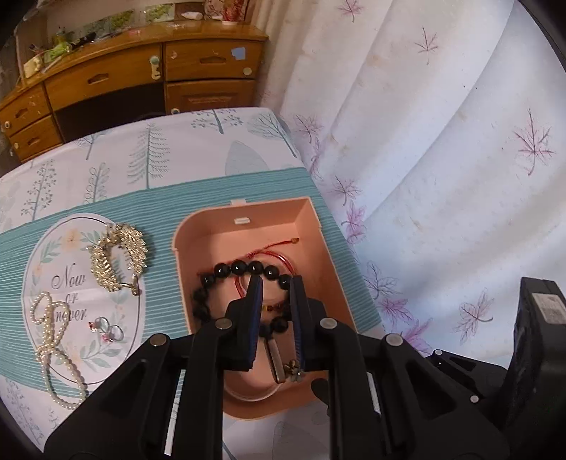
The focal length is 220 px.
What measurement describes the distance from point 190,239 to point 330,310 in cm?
14.9

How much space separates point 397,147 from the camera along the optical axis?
299mm

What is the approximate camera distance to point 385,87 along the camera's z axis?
10.48 inches

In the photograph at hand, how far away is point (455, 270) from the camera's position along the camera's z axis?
23.4 cm

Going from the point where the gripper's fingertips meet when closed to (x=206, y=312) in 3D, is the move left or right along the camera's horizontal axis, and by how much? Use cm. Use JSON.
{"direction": "left", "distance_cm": 6.2}

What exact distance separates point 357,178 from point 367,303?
1.019 feet

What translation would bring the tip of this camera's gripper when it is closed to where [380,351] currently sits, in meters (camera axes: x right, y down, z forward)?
(0.039, 0.013, -0.066)

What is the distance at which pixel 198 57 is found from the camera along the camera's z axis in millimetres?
530

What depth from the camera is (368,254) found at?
1.190ft

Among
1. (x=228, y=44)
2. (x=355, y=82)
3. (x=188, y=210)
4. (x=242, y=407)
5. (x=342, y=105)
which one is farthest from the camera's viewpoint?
(x=228, y=44)

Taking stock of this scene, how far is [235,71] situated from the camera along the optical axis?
62.9cm

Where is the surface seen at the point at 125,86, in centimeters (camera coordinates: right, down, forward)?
(-52.7, -47.0, 49.8)

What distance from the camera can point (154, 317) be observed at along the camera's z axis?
0.17 m

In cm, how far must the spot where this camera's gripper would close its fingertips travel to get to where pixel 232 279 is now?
8.5

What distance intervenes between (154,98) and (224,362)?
845 mm

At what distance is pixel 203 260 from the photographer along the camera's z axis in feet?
0.67

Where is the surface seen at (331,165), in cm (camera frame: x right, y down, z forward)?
(11.2, -12.0, 43.5)

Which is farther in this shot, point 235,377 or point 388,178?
point 388,178

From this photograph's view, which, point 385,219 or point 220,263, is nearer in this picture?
point 220,263

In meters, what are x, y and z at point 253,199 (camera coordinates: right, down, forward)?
(-0.029, -0.028, 0.259)

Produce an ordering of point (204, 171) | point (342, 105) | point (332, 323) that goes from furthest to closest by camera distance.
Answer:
point (342, 105), point (204, 171), point (332, 323)

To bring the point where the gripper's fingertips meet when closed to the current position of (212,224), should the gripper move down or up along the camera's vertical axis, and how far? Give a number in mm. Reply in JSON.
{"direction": "up", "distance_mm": 33}

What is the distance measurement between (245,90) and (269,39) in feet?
0.73

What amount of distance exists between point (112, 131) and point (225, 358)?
0.39 m

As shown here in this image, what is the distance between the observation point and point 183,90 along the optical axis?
622 mm

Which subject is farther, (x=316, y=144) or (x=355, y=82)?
(x=316, y=144)

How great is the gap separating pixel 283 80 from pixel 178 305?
63.1 cm
